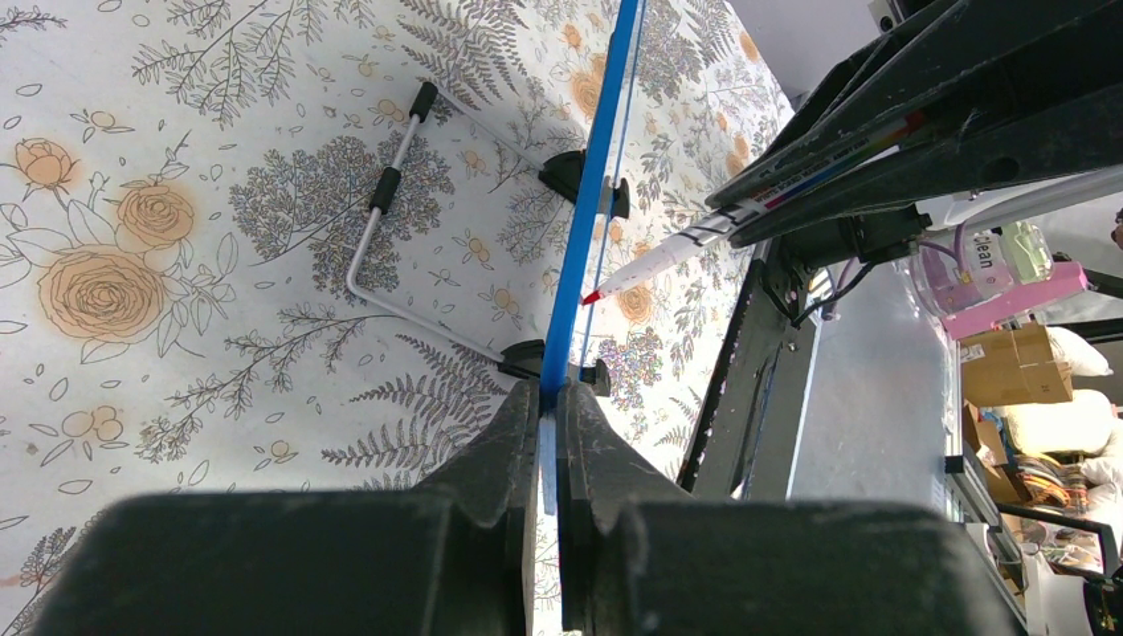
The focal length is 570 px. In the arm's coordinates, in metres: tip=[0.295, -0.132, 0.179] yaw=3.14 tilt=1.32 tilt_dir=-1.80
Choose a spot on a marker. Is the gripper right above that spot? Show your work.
Marker: pixel (731, 219)
Going straight down, the gripper lands at: (333, 459)
Offset right in the image ≈ 0.063 m
Offset up in the image ≈ 0.069 m
Image right, in the arm's axes = (cos(yaw), sin(yaw)) = (cos(3.14), sin(3.14)) = (-1.000, 0.002)
Image up, in the arm's axes = (-sin(yaw), cos(yaw)) = (-0.002, -1.000)
Move = offset right · image right + offset up · image up = 0.063 · (-1.000, 0.002) + 0.069 · (-0.002, -1.000) = (-0.063, -0.069) m
Goal = tip + move = (0.295, -0.132) + (-0.063, -0.069) = (0.232, -0.201) m
Length of the move = √((-0.063)² + (-0.069)²) = 0.093 m
Lined up (within 0.02 m)? 0.093 ≥ 0.02, so no
